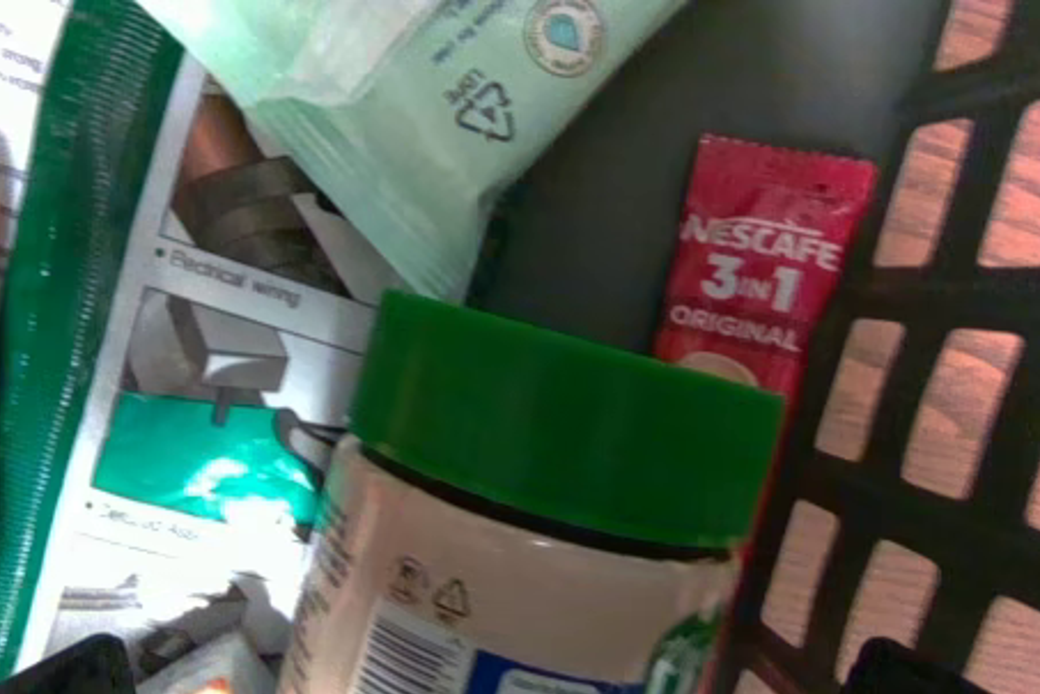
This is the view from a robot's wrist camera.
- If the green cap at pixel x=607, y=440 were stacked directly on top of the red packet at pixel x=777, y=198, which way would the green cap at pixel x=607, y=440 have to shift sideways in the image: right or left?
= right
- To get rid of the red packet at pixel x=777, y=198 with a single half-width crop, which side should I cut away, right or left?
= right
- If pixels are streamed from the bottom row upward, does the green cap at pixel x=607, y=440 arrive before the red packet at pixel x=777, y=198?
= yes
